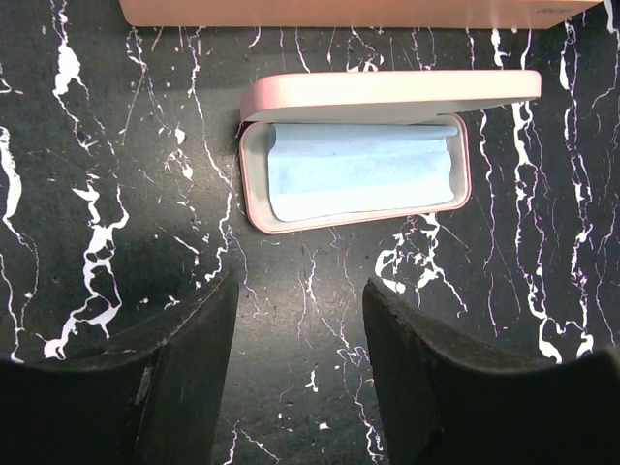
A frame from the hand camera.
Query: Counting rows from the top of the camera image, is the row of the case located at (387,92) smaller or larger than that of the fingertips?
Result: smaller
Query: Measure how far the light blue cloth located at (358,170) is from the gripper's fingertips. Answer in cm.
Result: 13.2
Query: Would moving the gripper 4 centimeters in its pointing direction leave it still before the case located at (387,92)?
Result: yes
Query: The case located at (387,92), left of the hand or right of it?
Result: right
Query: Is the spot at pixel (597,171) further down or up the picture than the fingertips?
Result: up
